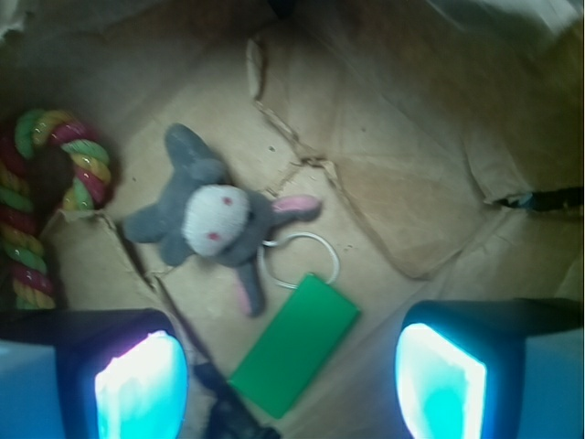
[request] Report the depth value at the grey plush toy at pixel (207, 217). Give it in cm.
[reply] 12.0cm
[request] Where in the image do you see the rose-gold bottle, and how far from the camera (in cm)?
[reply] Rose-gold bottle not found
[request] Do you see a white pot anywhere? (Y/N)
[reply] N
